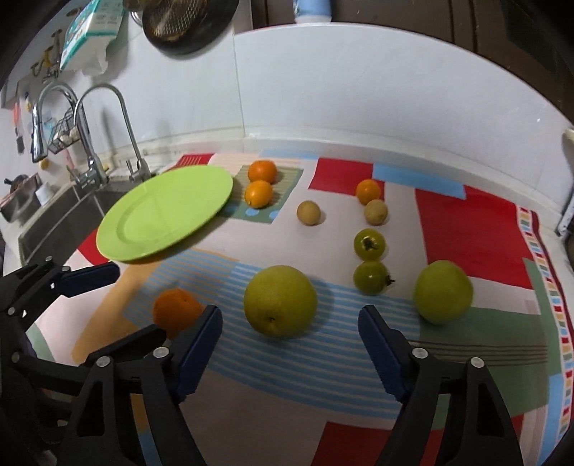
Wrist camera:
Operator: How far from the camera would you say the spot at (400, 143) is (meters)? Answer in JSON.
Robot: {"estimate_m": 0.294}
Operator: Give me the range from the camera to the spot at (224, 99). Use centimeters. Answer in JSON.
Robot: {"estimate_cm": 32.8}
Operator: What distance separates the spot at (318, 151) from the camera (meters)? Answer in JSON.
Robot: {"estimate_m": 0.338}
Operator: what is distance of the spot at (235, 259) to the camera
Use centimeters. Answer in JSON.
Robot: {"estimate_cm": 20.8}
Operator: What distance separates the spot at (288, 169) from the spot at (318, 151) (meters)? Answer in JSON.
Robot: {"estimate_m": 0.061}
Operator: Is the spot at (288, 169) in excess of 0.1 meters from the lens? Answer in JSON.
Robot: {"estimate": true}
